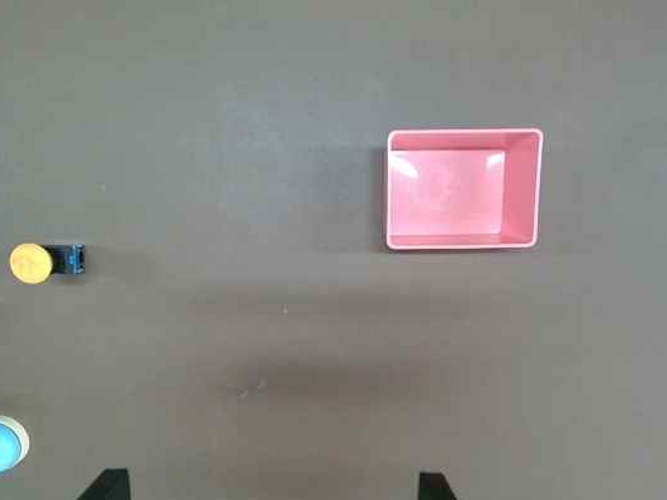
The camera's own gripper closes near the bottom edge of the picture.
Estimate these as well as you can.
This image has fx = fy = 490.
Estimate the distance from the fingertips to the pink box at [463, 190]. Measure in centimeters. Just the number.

44.4

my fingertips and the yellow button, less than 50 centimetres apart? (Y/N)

Y.

